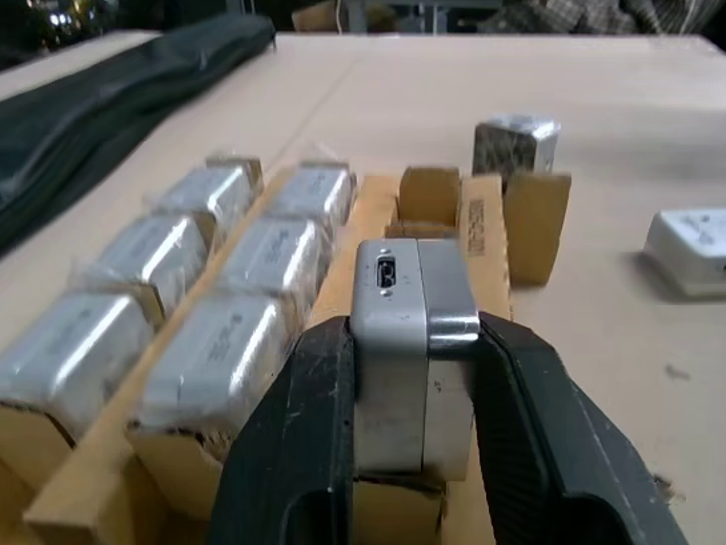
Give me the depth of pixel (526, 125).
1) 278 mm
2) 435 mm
1
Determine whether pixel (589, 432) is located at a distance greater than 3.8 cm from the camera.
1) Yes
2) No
1
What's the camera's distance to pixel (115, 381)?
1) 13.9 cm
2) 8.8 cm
1
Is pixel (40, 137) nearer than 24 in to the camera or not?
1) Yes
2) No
1
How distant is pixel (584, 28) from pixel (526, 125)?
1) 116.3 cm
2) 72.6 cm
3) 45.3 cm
2
